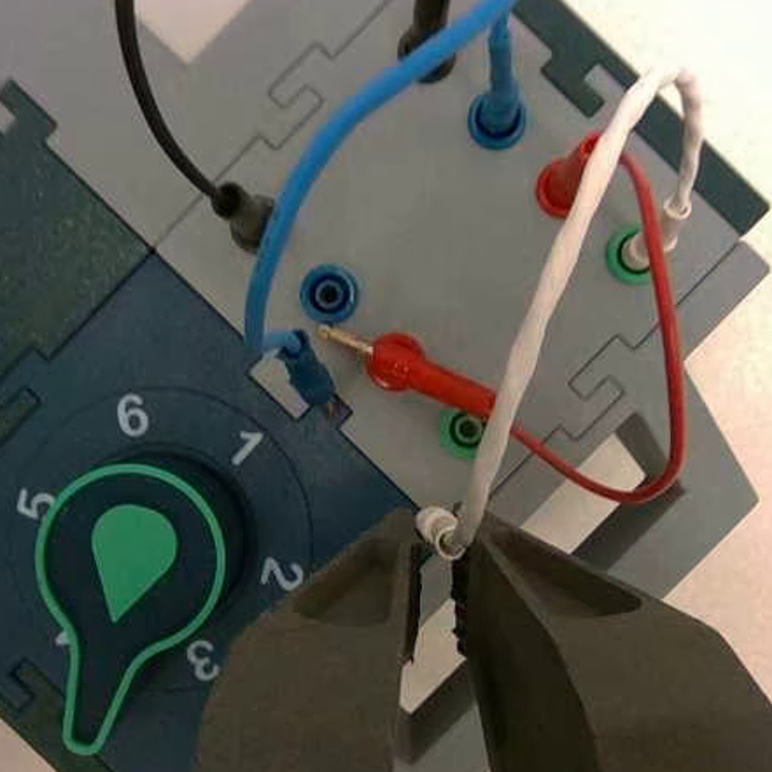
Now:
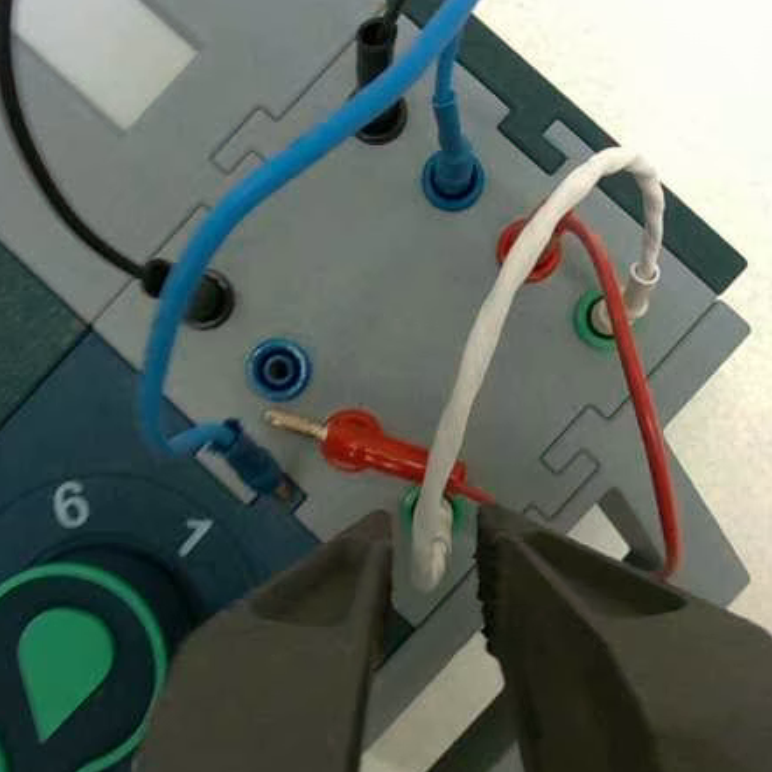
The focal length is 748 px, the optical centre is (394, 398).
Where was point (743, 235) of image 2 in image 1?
[762, 190]
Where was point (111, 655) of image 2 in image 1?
[175, 545]
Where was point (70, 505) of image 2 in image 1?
[132, 415]
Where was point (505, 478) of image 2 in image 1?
[535, 402]
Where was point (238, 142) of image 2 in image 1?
[295, 78]
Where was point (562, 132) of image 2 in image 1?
[601, 75]
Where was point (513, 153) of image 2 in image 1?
[554, 94]
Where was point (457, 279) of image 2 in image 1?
[498, 215]
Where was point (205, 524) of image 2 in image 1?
[257, 436]
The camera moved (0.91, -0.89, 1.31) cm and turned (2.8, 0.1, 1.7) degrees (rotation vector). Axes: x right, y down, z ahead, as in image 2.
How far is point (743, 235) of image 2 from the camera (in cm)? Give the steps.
Same point in image 1: (762, 190)
Lens distortion: small
Corrected for the turn = (762, 190) rotated by (-2.8, -0.1, -1.7) degrees = (750, 218)
Disparity in y = 218 - 235 = -17 px
Pixels from centre = 218 - 398 = -180 px
Depth = (focal length * move down - pixels from centre * move ahead) / disparity = (748 * (-0.89) - (-180) * 1.31) / (-17) = (-665.72 - (-235.8)) / (-17) = -429.92 / (-17) = 25.3 cm
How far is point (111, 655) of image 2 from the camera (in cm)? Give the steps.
Same point in image 1: (175, 545)
Lens distortion: small
Corrected for the turn = (175, 545) rotated by (-2.8, -0.1, -1.7) degrees = (176, 590)
Disparity in x = 176 - 111 = 65 px
Pixels from centre = 176 - 394 = -218 px
Depth = (focal length * move right - pixels from centre * move ahead) / disparity = (748 * 0.91 - (-218) * 1.31) / 65 = (680.68 - (-285.58)) / 65 = 966.26 / 65 = 14.9 cm
